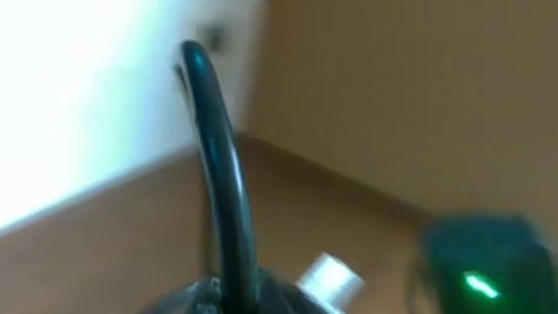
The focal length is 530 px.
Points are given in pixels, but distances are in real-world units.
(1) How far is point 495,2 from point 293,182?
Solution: 45.7cm
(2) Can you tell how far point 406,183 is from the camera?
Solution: 100.8cm
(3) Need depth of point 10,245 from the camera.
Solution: 65.4cm
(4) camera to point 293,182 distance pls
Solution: 98.1cm
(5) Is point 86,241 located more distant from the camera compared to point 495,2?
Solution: nope
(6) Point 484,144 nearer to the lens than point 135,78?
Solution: nope
